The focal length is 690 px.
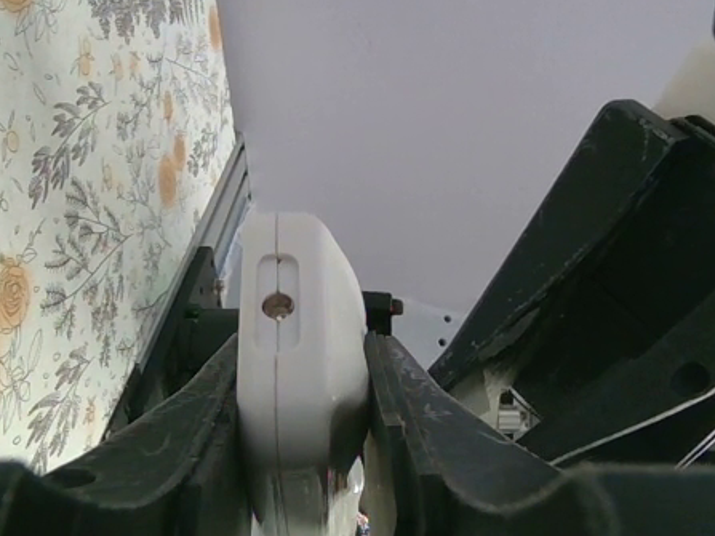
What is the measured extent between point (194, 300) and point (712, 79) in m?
0.402

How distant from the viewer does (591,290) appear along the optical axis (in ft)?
0.657

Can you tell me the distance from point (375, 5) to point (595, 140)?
0.537m

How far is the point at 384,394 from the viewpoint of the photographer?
108 mm

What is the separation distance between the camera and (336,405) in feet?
0.335

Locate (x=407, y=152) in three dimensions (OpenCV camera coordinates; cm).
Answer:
(5.3, -12.6, 75.2)

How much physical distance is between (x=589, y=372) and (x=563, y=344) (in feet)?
0.035

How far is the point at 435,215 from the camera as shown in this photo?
0.795 m

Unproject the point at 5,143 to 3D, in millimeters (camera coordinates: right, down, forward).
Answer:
(-146, -52, 277)

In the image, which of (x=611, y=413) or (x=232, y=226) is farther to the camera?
(x=232, y=226)

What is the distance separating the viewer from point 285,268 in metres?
0.114

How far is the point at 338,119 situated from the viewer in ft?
2.405

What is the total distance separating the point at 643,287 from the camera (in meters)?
0.191

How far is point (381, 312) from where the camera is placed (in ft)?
1.500

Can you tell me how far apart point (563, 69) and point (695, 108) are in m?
0.551

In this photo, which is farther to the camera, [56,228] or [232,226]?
[232,226]

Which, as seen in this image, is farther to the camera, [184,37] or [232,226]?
[232,226]

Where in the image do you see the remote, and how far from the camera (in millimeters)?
(298, 303), 109 millimeters
